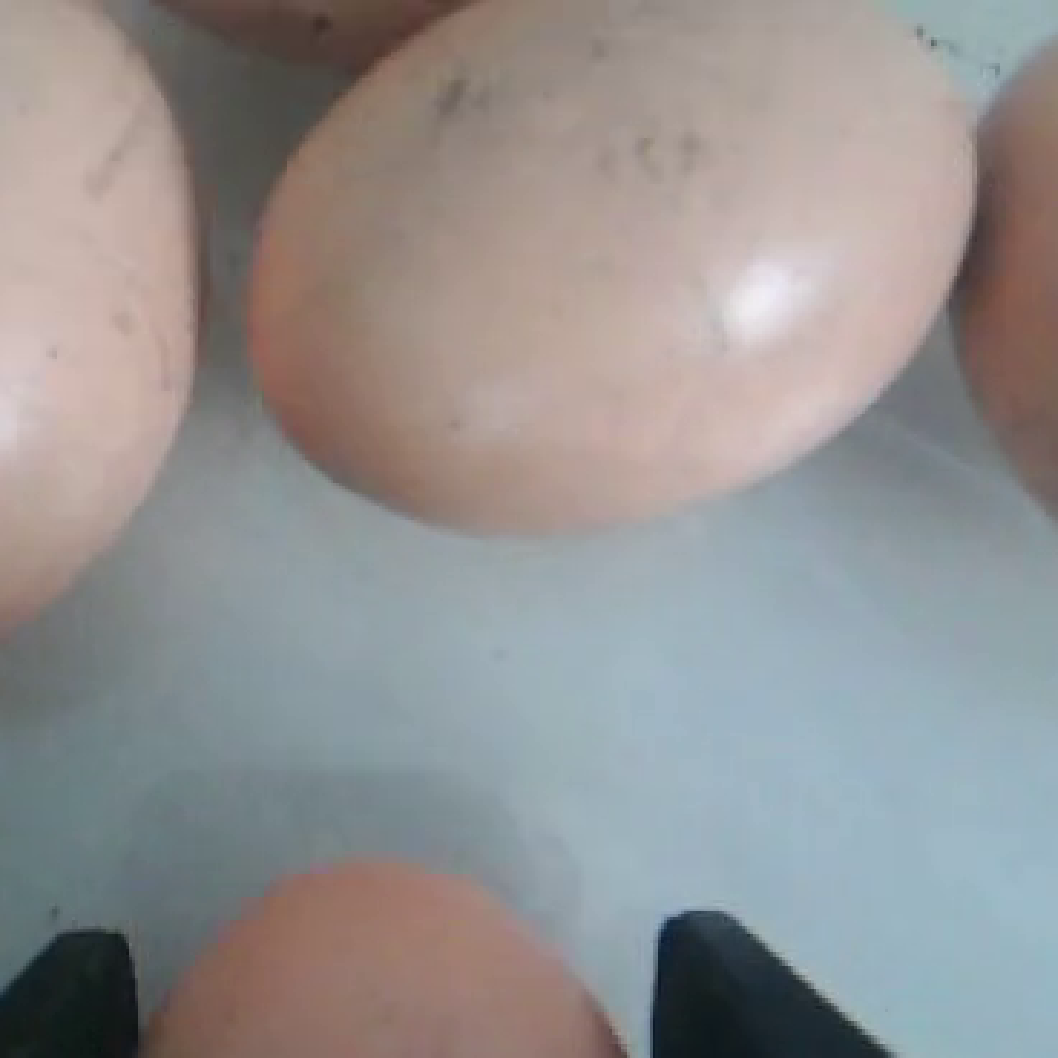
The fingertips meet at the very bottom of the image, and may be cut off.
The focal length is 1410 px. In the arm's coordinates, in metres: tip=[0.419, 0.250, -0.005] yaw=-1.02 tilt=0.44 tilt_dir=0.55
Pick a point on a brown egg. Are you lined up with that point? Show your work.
Brown egg: at (599, 257)
Going straight down, the gripper lands at: (393, 1030)
Error right in the image ≈ 0.011 m
Error up in the image ≈ 0.056 m
Image right, in the arm's axes = (cos(yaw), sin(yaw)) = (cos(-1.02), sin(-1.02)) = (0.523, -0.852)
Image up, in the arm's axes = (-sin(yaw), cos(yaw)) = (0.852, 0.523)
Move = error right · image right + error up · image up = 0.011 · (0.523, -0.852) + 0.056 · (0.852, 0.523) = (0.053, 0.020) m
Goal = tip + move = (0.419, 0.250) + (0.053, 0.020) = (0.472, 0.270) m
Length of the move = √(0.053² + 0.020²) = 0.057 m
Lined up (within 0.02 m)? 0.057 ≥ 0.02, so no
